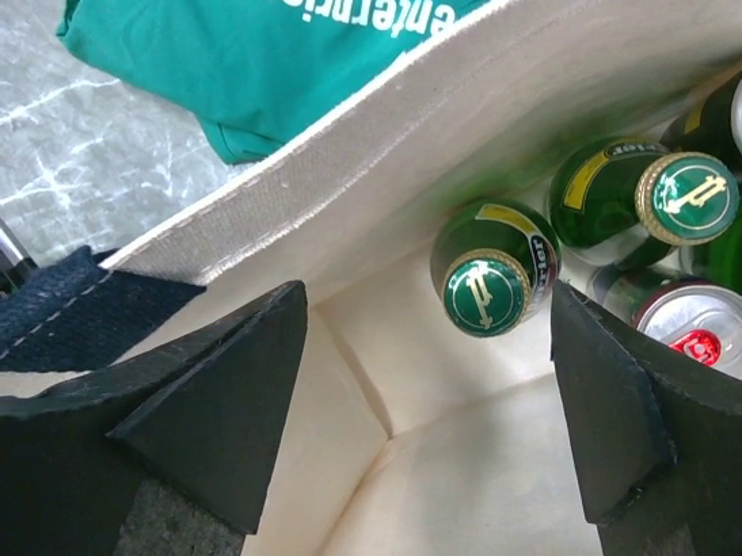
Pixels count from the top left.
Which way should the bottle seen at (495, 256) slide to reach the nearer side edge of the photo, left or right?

right

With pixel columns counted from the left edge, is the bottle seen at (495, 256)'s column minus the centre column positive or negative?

positive

